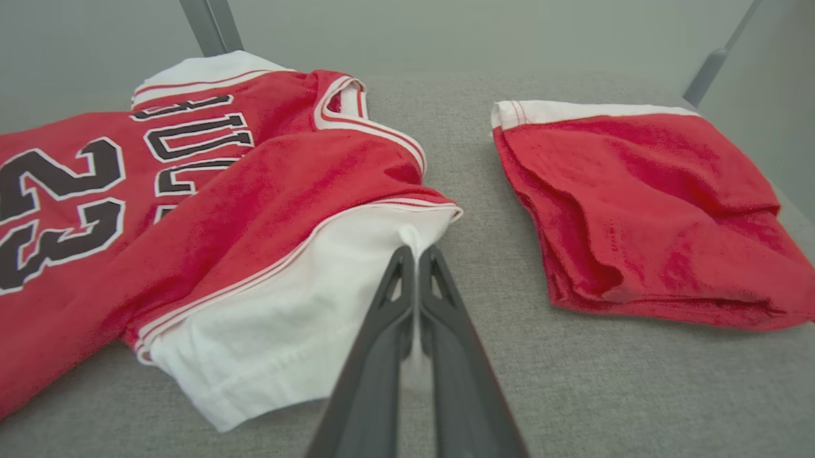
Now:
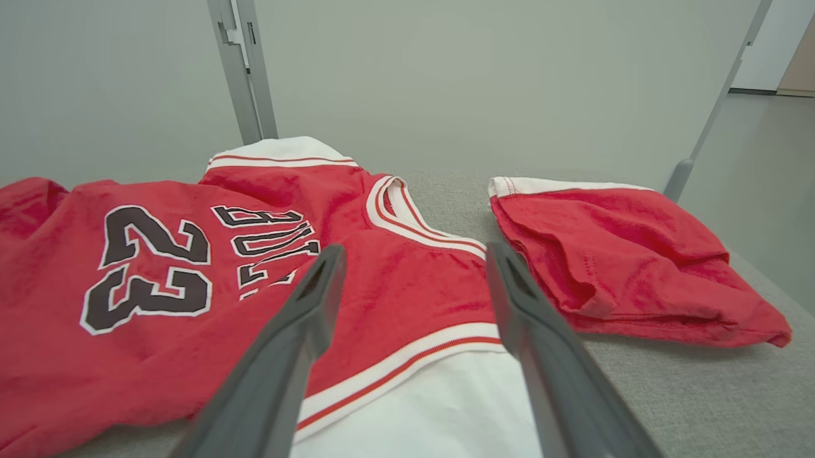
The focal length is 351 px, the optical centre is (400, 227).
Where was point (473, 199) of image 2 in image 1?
[472, 124]
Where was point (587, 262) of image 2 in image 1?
[614, 235]
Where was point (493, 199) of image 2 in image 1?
[497, 132]
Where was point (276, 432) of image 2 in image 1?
on the gripper
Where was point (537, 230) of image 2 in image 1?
[551, 183]
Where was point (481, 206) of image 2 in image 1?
[482, 134]
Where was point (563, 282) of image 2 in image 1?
[580, 259]
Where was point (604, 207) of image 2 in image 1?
[636, 142]
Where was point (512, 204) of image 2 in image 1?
[520, 139]
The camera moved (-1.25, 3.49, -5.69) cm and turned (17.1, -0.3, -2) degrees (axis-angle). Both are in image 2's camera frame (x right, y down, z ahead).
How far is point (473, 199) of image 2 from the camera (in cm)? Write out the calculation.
Match in image 1: (472, 124)
Lens distortion: small
Corrected for the turn = (472, 124) rotated by (-17.1, 0.3, 2) degrees = (473, 234)
Parallax in y = 234 - 199 = 35 px
Pixels from centre = 234 - 227 = 7 px
Depth = (focal length * move down - pixels from centre * move ahead) / parallax = (351 * 3.49 - 7 * (-5.69)) / 35 = (1224.99 - (-39.83)) / 35 = 1264.82 / 35 = 36.1 cm
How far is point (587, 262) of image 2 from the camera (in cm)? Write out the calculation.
Match in image 1: (614, 235)
Lens distortion: small
Corrected for the turn = (614, 235) rotated by (-17.1, 0.3, 2) degrees = (627, 352)
Parallax in y = 352 - 262 = 90 px
Pixels from centre = 352 - 227 = 125 px
Depth = (focal length * move down - pixels from centre * move ahead) / parallax = (351 * 3.49 - 125 * (-5.69)) / 90 = (1224.99 - (-711.25)) / 90 = 1936.24 / 90 = 21.5 cm
